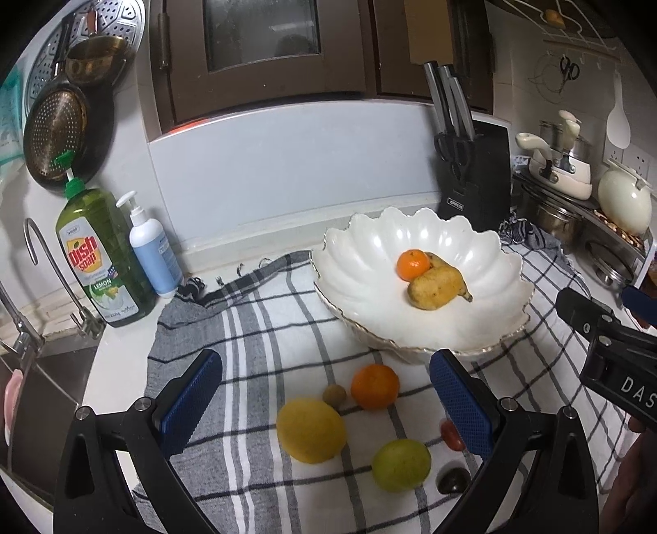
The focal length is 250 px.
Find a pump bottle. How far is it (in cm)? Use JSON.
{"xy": [154, 255], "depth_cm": 32.0}
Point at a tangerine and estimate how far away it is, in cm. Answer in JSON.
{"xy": [414, 265], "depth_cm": 32.7}
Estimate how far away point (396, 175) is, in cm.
44.1
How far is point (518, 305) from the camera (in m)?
0.233
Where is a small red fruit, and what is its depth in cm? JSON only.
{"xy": [451, 436], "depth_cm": 17.2}
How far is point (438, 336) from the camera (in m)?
0.269
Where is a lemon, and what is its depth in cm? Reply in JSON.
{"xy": [311, 429], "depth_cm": 16.3}
